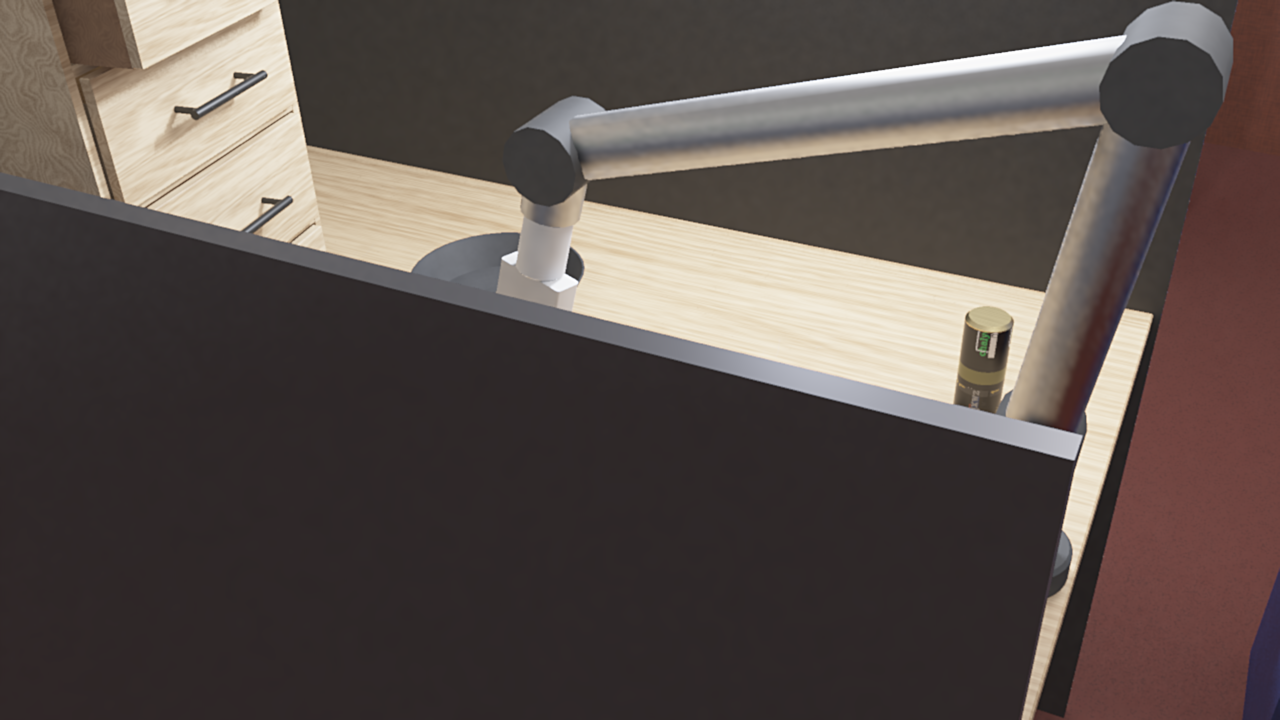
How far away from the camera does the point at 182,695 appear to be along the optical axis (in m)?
1.074

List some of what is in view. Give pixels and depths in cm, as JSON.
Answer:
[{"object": "can", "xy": [983, 358], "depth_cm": 131.3}]

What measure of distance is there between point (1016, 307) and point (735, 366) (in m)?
1.094

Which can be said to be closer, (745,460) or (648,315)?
(745,460)

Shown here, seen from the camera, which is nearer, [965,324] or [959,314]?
[965,324]

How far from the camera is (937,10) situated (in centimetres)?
149.5

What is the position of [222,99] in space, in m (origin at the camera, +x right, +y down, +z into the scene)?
(-0.436, -0.272, 1.242)

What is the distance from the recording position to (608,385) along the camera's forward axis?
0.634 m

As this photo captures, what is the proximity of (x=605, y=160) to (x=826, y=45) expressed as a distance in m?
0.579

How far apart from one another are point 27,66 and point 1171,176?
1.000 meters

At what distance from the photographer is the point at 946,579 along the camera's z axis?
0.592 meters

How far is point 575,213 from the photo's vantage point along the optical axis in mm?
1213

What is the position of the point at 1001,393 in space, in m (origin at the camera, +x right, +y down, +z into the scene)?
(0.411, 0.038, 1.350)

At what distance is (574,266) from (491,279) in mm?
125

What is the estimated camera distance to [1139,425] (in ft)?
8.721

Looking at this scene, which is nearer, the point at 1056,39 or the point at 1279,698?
the point at 1056,39

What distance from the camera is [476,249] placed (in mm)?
1714

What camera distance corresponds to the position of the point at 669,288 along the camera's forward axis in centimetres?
165.9
